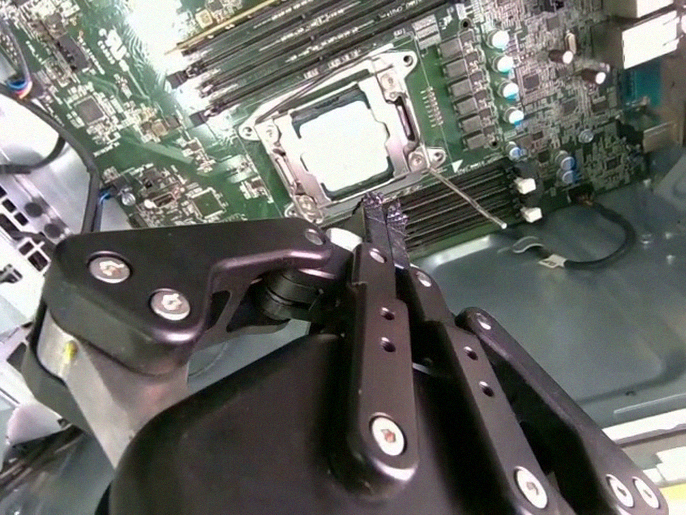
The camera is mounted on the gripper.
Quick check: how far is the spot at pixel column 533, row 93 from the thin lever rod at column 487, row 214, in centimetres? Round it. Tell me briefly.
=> roughly 7 centimeters
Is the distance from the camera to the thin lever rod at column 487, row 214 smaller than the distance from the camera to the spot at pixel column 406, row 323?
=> nope
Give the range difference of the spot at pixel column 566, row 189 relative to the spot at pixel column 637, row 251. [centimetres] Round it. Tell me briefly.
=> By about 4 centimeters.
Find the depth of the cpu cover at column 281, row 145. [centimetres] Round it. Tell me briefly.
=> Looks like 24 centimeters.
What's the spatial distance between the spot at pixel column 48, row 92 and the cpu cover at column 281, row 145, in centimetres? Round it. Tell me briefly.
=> That's roughly 13 centimeters.
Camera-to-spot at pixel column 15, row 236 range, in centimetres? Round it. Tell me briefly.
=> I'd estimate 26 centimeters.
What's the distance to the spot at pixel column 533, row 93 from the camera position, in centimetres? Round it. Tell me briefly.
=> Depth: 23 centimeters.
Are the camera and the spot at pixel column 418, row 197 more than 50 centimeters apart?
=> nope
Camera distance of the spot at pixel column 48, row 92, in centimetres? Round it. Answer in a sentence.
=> The spot at pixel column 48, row 92 sits about 23 centimeters away.
